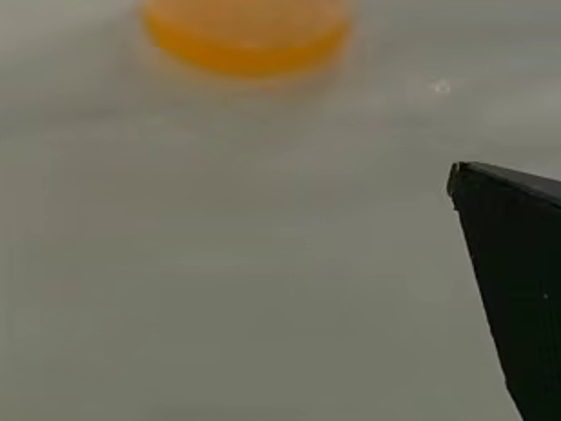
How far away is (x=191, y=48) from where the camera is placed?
0.891 feet

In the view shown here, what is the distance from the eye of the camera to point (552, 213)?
0.084 meters

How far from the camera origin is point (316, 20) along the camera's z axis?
27.9 cm

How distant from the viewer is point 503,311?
0.306 ft

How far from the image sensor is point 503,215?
0.094m

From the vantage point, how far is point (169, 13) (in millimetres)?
276
